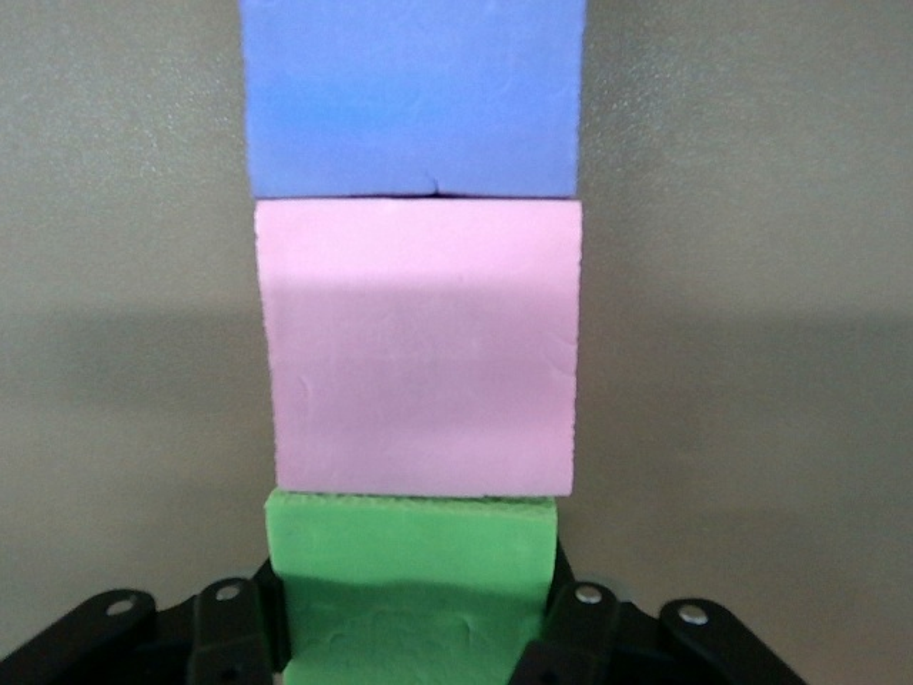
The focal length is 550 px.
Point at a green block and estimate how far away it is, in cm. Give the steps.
Pixel: (410, 588)
Edges: (286, 587), (548, 587)
Size in the image = 548 - 286 = 262 px
Real size ≈ 5.4 cm
Depth = focal length × real size / size in the image = 550 × 5.4 / 262 = 11.3 cm
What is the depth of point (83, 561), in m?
0.182
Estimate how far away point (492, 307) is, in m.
0.101
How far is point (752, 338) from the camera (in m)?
0.161
